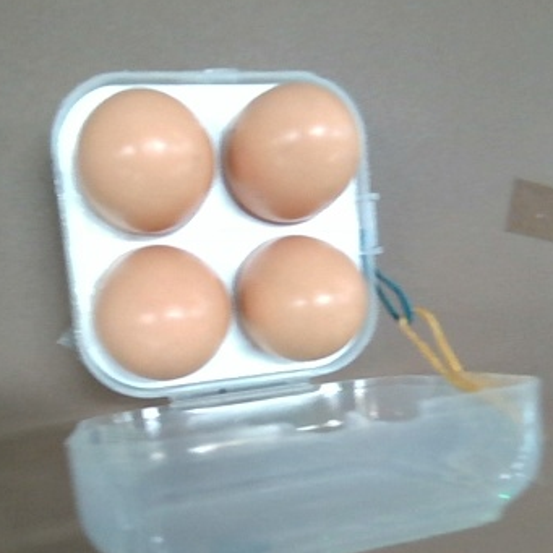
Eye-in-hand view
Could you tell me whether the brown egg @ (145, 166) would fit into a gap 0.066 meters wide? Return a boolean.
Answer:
true
